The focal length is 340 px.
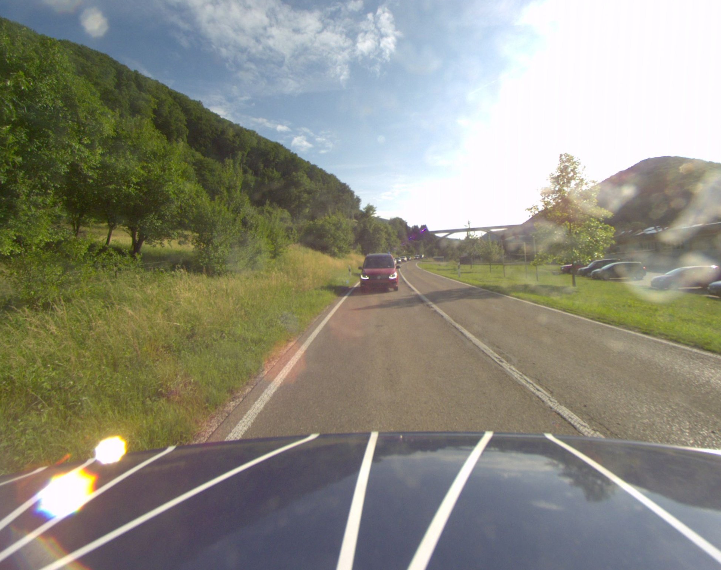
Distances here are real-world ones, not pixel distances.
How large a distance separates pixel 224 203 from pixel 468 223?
131 feet

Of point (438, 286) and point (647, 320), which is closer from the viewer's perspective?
point (647, 320)

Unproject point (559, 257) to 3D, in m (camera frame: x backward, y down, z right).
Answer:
(-18.66, -1.57, 11.31)

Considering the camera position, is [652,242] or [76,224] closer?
[76,224]

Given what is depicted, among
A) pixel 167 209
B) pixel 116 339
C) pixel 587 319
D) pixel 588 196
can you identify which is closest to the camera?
pixel 116 339

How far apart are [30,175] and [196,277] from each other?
5.63m

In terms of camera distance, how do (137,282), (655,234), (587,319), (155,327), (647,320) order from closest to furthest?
(155,327) < (587,319) < (647,320) < (137,282) < (655,234)

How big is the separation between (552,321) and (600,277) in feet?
94.1

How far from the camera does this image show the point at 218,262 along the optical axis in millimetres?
14431

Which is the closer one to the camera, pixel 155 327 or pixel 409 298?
pixel 155 327

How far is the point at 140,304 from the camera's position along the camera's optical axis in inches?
336

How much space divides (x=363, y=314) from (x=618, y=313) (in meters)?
7.64

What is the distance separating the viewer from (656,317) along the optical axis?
9214 millimetres

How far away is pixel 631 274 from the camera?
97.4 feet

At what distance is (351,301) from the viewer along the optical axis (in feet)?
43.7

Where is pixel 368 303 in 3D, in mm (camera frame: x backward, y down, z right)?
(-12513, 640, 319)

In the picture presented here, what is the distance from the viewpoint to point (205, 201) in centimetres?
1389

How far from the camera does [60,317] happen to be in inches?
295

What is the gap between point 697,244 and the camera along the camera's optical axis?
130 feet

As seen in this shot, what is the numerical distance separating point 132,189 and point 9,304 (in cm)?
748

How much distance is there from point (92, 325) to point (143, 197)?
913 centimetres

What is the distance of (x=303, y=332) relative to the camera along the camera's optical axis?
779cm

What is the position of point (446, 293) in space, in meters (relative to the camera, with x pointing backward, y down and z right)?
(-14.50, 0.34, 3.74)
